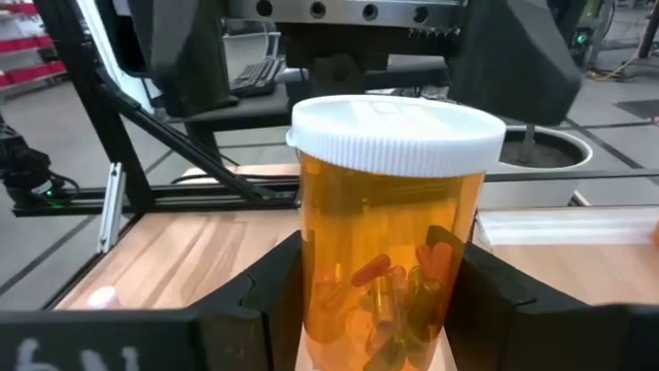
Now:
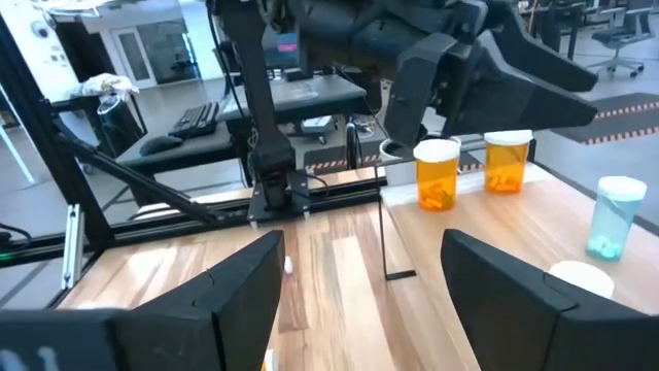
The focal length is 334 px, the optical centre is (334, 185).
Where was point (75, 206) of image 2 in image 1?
[117, 165]
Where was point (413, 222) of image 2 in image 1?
hidden
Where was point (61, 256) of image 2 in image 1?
[101, 215]
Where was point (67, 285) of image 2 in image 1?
[102, 249]
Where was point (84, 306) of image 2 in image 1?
[114, 277]
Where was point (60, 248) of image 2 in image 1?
[102, 206]
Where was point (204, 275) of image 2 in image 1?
on the gripper
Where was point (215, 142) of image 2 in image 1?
[272, 105]
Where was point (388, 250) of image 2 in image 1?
hidden
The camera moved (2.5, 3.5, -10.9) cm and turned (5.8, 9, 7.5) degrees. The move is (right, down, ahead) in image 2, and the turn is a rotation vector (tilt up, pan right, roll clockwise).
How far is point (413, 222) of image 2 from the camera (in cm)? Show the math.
Match in image 1: hidden, so can't triangulate
Depth ≈ 34.2 cm
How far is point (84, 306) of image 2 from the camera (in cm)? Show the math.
Match in image 1: (114, 277)
Lens distortion: small
Corrected for the turn = (114, 277) rotated by (-5.8, -9, -7.5) degrees = (37, 367)
Disparity in y = 367 - 306 = 61 px
Pixels from centre = 367 - 185 = 182 px
Depth = (focal length · move down - pixels from centre · move ahead) / disparity = (334 · 3.5 - 182 · (-10.9)) / 61 = (1169 - (-1983.8)) / 61 = 3152.8 / 61 = 51.7 cm
